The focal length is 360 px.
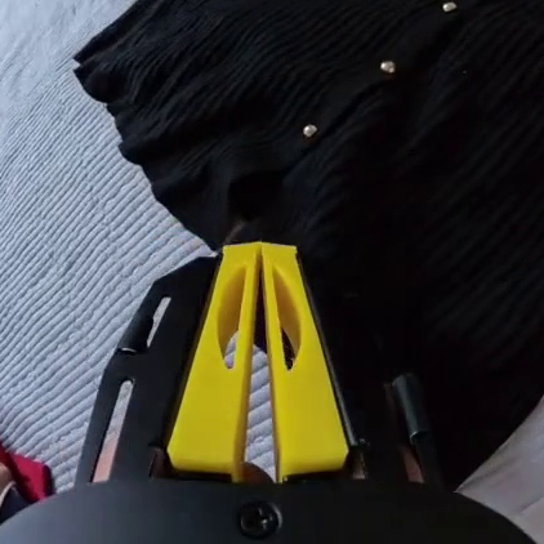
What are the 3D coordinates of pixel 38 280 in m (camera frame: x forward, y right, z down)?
(0.292, -0.213, 0.012)

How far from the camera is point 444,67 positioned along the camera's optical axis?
0.564 feet

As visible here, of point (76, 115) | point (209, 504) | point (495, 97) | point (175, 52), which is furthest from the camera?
point (76, 115)

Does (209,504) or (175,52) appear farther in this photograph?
(175,52)

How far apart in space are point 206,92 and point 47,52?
1.057 feet

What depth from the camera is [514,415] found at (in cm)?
15.7

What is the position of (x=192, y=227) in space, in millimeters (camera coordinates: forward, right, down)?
(232, -52, -29)

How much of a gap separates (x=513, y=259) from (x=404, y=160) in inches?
3.01

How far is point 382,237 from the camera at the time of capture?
183 millimetres

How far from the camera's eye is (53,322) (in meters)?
0.276

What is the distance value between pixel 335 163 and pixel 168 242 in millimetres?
126

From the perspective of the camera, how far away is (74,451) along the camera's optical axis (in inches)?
9.80

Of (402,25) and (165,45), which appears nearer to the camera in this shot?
(402,25)

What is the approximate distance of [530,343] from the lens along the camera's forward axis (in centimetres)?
15.0

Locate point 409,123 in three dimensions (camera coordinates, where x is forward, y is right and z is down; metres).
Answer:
(0.178, 0.075, -0.079)

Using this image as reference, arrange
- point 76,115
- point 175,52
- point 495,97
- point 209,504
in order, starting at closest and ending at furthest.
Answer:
point 209,504, point 495,97, point 175,52, point 76,115

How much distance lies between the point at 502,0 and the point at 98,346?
373 millimetres

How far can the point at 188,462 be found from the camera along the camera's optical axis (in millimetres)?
64

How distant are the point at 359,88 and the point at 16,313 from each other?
0.347 meters

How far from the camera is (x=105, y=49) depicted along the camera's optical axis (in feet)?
0.936

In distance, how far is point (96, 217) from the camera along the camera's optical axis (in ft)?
0.892

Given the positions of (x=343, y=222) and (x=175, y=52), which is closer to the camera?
(x=343, y=222)

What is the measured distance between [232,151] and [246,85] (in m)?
0.044
